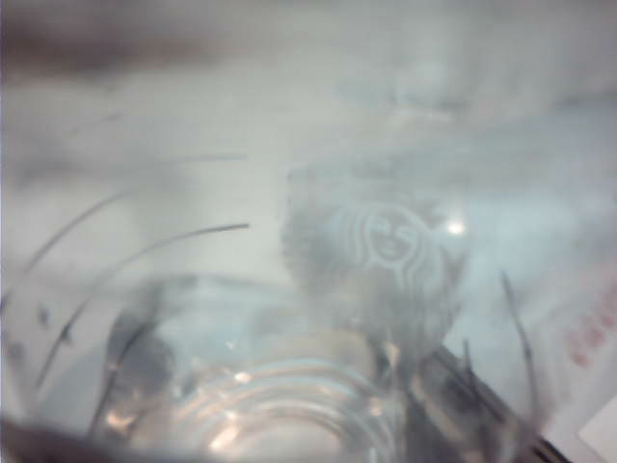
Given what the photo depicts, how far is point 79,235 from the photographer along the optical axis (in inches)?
8.72

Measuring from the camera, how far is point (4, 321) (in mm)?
171

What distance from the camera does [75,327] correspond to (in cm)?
17.2

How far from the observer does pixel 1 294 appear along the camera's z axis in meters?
0.18

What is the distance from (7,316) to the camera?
0.17 m

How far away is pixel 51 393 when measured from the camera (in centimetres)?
14.6

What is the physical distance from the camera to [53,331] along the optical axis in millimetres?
169

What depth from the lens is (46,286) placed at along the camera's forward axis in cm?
19.1
